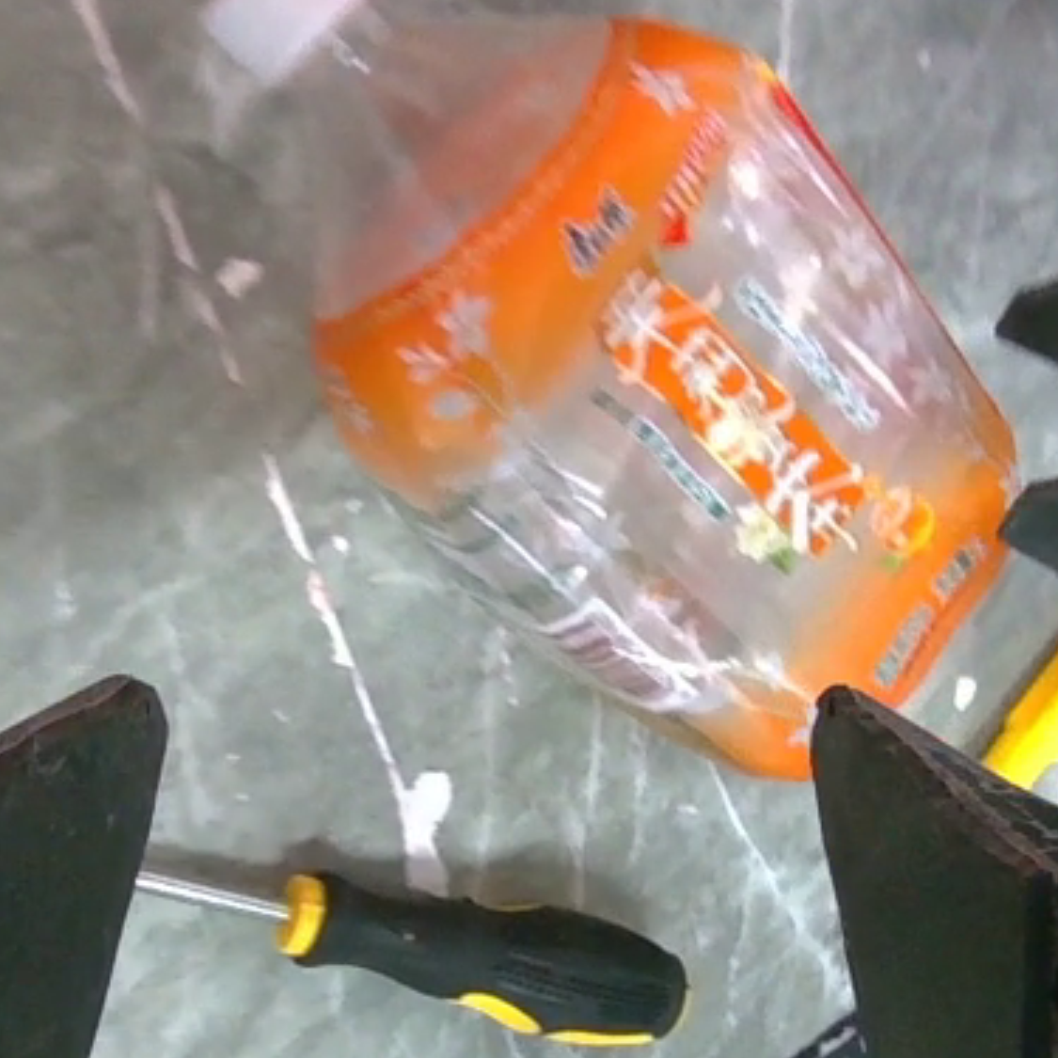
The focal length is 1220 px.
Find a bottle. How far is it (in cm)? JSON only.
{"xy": [664, 413], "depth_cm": 22.9}
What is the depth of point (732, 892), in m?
0.334
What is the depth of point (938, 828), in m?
0.103
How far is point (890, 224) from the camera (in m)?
0.332
